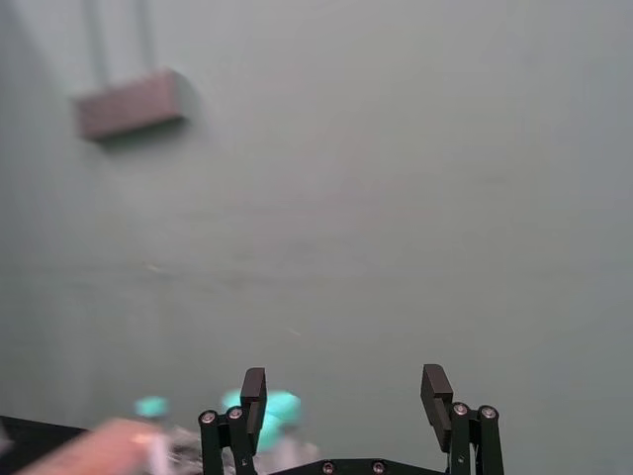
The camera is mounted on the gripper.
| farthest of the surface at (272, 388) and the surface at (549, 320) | the surface at (272, 388) |
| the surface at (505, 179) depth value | 0.579 metres |
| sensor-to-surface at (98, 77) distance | 0.834 metres |
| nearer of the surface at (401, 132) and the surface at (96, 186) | the surface at (401, 132) |
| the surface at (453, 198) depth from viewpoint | 0.610 metres |
